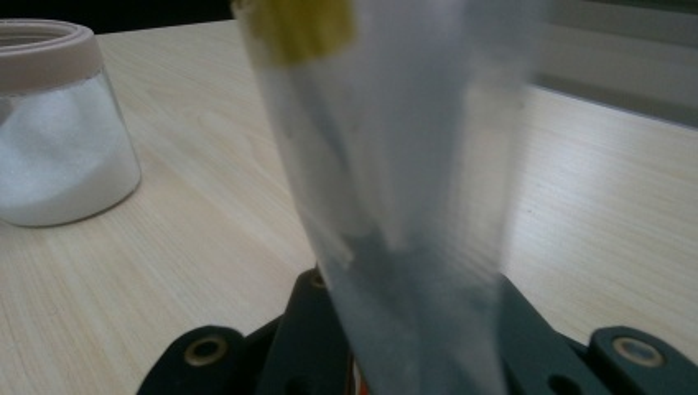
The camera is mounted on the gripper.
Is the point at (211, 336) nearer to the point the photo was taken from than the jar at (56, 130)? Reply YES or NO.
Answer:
YES
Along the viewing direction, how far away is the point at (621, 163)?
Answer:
286mm
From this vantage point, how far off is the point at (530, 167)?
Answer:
274mm
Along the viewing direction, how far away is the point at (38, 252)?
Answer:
187mm
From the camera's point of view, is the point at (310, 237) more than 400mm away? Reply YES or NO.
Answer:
NO
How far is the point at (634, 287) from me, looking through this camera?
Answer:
181mm
